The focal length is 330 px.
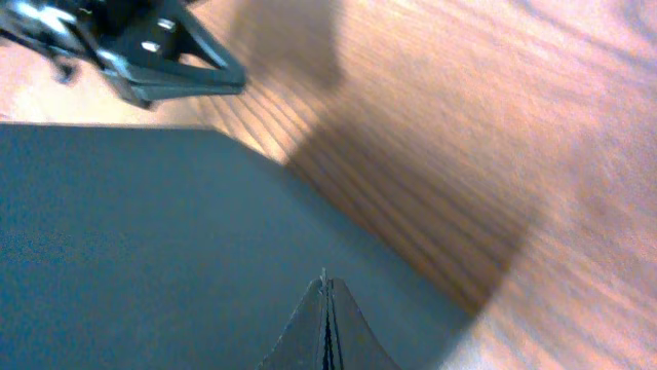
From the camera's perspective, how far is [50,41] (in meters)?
0.229

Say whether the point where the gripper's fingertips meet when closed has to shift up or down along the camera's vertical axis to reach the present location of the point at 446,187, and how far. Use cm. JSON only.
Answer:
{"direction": "up", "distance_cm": 3.2}

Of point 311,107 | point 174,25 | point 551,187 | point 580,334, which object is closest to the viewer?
point 580,334

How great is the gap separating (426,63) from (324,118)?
0.315 ft

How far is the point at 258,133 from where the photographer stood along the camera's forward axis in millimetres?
333

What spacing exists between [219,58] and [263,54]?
4.89 inches

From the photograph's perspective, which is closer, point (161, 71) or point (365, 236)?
point (161, 71)

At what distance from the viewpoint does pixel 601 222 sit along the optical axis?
0.634 ft

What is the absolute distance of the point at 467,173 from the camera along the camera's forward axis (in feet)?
0.767

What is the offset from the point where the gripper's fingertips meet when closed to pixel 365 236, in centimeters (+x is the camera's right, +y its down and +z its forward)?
(3.1, 0.6, 15.9)

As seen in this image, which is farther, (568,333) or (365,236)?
(365,236)

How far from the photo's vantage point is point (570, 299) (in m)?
0.191

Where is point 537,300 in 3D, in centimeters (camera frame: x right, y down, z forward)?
(12.7, 7.0, 19.8)

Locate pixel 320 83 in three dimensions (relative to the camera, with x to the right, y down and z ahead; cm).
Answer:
(-0.4, -9.3, 31.1)

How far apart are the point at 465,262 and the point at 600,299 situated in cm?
7.2

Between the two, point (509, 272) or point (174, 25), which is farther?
point (174, 25)

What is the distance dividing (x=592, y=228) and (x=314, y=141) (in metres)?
0.207

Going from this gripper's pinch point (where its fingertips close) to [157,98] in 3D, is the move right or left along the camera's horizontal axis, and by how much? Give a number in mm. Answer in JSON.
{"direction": "left", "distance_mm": 127}

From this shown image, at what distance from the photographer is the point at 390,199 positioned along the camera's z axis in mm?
255

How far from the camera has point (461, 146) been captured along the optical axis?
0.787ft

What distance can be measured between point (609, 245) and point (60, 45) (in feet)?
1.228

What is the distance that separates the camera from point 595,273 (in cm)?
18.9

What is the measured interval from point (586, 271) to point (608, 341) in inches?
1.45

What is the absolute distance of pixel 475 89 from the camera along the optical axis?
245 mm

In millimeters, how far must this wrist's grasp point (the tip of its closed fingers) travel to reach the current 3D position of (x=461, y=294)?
157

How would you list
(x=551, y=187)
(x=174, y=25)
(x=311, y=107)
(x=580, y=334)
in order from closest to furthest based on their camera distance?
(x=580, y=334) → (x=551, y=187) → (x=174, y=25) → (x=311, y=107)

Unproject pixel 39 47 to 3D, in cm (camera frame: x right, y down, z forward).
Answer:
(-20.8, -9.9, 24.1)
